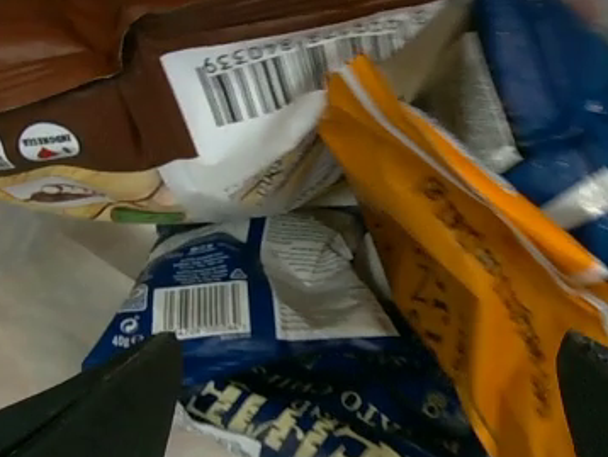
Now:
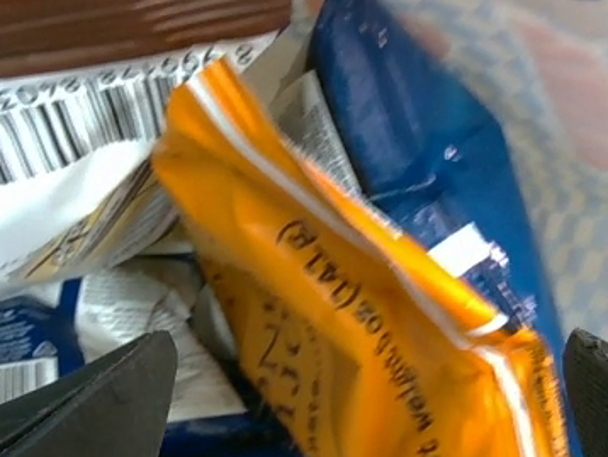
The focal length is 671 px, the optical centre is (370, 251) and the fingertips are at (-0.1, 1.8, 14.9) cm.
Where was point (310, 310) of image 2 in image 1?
[440, 254]
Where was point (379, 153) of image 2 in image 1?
[529, 104]
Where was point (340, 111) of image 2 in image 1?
[496, 66]
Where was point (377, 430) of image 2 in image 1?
[495, 359]
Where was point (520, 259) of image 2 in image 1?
out of view
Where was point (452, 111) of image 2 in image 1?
[598, 69]
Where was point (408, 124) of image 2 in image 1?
[556, 80]
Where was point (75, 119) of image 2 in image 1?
[287, 72]
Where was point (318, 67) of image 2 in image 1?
[479, 28]
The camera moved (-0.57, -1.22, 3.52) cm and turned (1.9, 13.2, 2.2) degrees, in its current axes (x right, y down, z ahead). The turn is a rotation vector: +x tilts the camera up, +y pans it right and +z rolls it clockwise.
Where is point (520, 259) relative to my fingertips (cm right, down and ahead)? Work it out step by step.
Same point in image 1: out of view, so can't triangulate
Depth: about 20.1 cm
Right of the camera = (x - centre x) * depth / focal length = (520 - 370) * 20.1 / 671 = 4.5 cm
Down from the camera = (y - centre y) * depth / focal length = (259 - 251) * 20.1 / 671 = 0.2 cm
Offset = (right, down, depth) - fingertips = (4.5, 0.2, 20.1) - (-0.1, 1.8, 14.9) = (4.6, -1.6, 5.2) cm
Between the fingers? no
